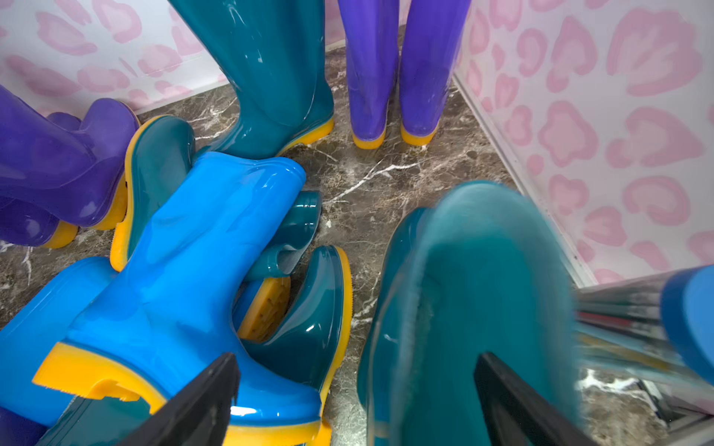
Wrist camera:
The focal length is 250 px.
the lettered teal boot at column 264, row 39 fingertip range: 29.6 centimeters
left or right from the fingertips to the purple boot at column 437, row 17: right
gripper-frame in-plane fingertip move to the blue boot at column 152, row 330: left 16.4 centimeters / down 7.4 centimeters
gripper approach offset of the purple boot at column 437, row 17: 22.6 centimeters
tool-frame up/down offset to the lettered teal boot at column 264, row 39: up 13.2 centimeters
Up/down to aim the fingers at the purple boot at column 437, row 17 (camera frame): up
